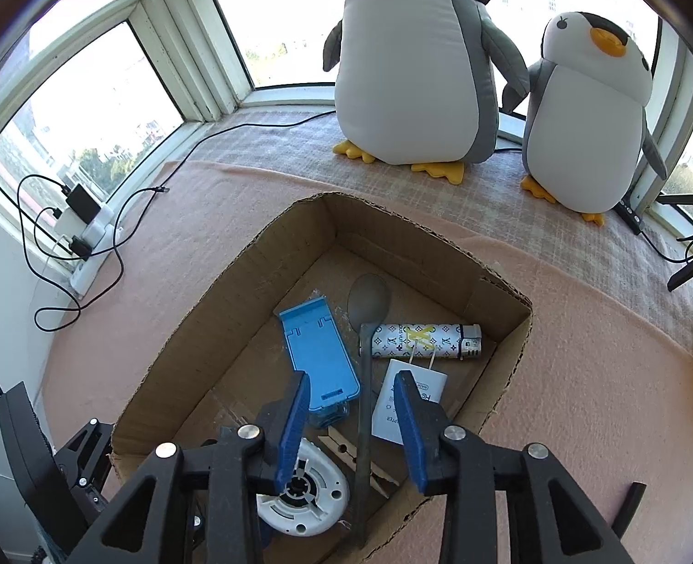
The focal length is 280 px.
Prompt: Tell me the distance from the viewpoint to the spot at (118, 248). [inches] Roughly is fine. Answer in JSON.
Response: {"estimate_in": 13}

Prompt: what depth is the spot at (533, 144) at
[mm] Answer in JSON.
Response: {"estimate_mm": 203}

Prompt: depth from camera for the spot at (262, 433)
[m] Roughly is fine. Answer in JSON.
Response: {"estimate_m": 0.07}

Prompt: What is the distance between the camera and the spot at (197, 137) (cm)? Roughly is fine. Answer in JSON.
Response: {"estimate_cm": 45}

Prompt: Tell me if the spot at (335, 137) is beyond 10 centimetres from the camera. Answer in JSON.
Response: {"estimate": true}

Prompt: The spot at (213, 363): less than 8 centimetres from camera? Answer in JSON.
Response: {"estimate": false}

